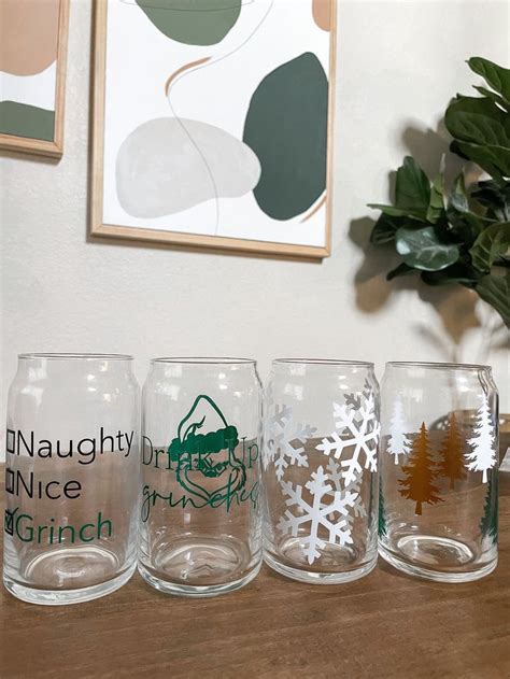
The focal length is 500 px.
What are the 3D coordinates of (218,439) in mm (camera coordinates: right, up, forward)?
(-29, -79, 400)

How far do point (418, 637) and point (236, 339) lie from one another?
0.79 m

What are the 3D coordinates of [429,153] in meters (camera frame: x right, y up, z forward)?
(0.45, 0.48, 1.30)

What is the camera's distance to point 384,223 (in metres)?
1.18

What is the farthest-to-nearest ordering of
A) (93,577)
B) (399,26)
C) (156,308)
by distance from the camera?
(399,26), (156,308), (93,577)

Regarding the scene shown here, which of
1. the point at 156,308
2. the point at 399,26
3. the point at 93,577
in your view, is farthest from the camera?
the point at 399,26

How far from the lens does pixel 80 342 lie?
38.5 inches

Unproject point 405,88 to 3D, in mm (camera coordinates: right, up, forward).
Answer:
(378, 631, 1270)

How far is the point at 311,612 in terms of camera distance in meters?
0.37

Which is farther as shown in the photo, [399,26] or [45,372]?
[399,26]

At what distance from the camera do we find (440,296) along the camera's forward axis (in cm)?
132

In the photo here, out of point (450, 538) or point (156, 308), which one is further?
point (156, 308)

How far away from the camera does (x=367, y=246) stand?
4.00 ft

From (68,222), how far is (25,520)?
2.31 feet

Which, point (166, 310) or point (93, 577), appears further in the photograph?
point (166, 310)

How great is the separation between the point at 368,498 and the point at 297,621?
120 millimetres

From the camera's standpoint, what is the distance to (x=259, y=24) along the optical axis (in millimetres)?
1079

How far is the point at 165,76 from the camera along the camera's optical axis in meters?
1.00

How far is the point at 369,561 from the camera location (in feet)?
1.42

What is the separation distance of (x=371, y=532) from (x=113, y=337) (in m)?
0.70

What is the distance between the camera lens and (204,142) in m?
1.04

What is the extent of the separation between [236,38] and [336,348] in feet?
2.31

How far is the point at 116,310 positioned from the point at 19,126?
0.37 metres
